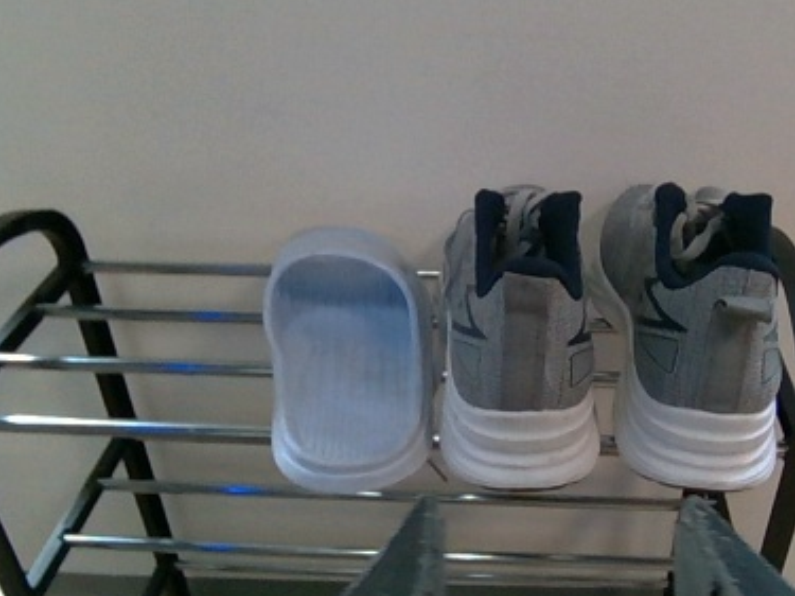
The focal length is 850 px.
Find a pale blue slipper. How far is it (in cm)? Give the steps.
Pixel: (348, 355)
Edge pixels: (272, 364), (431, 354)
Apparent size = sqrt((431 - 272)^2 + (364 - 354)^2) = 159 px
Real size ≈ 8.7 cm
Depth = focal length * real size / apparent size = 850 * 8.7 / 159 = 46.5 cm
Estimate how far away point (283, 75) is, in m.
0.541
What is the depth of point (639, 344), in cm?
41.0
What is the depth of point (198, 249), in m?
0.612
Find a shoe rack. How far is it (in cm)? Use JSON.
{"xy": [5, 359], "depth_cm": 50.2}
